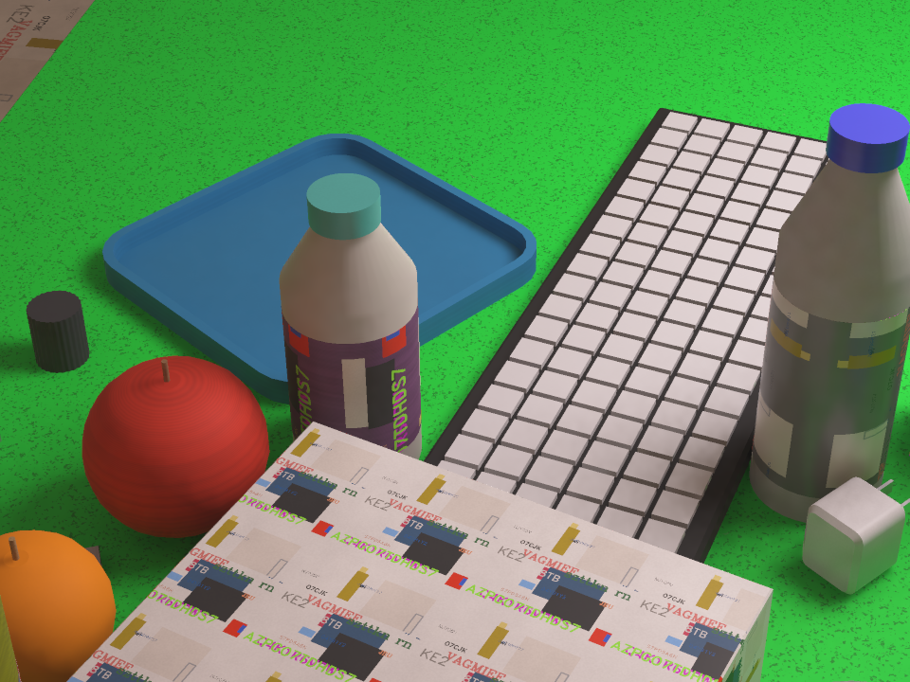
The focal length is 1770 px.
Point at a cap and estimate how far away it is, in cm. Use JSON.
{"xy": [58, 332], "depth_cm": 83.4}
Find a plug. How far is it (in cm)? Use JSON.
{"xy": [854, 533], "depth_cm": 70.8}
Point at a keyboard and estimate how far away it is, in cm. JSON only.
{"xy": [645, 340], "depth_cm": 83.9}
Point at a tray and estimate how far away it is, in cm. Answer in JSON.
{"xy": [259, 221], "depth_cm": 94.5}
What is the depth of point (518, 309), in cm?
88.6
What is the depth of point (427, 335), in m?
0.863
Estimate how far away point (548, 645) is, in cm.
63.2
